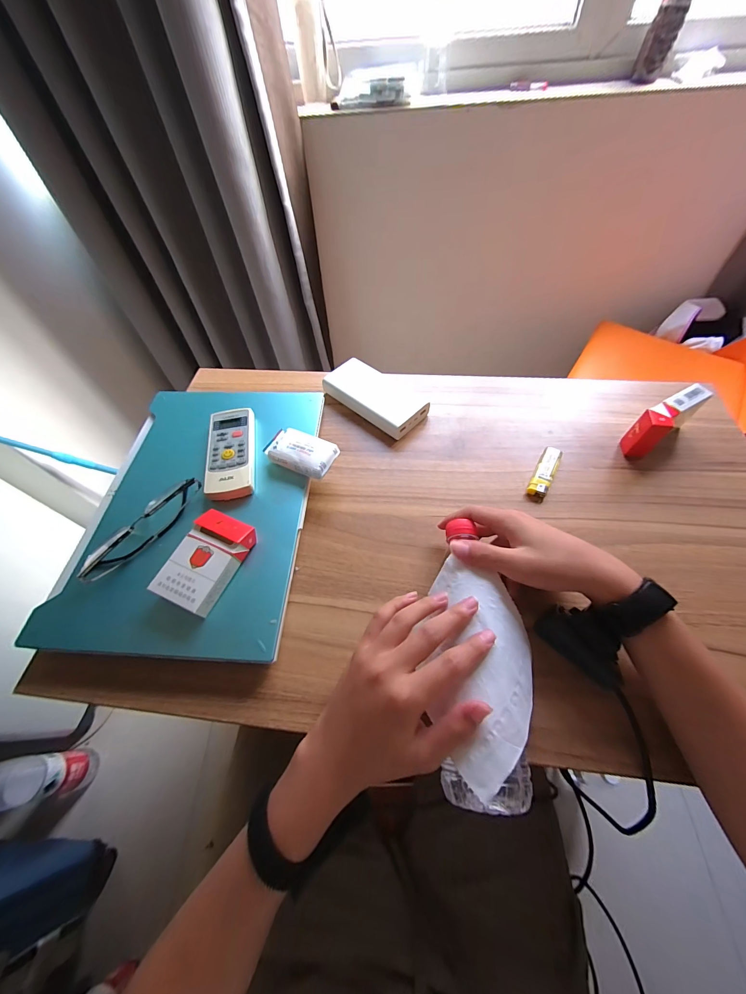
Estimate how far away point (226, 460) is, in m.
0.415
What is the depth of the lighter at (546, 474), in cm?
42.1
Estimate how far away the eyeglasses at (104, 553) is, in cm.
37.4
